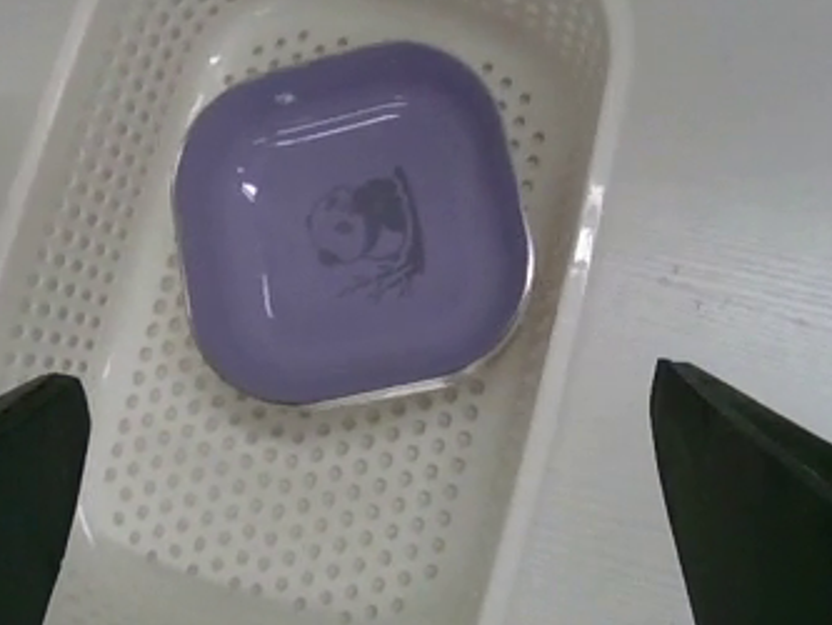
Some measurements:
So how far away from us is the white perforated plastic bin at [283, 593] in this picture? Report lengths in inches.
17.3

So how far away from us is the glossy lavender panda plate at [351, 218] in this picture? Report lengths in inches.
17.4

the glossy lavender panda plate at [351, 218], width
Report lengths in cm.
14.4

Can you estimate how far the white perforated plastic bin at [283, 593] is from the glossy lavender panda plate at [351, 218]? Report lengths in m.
0.170

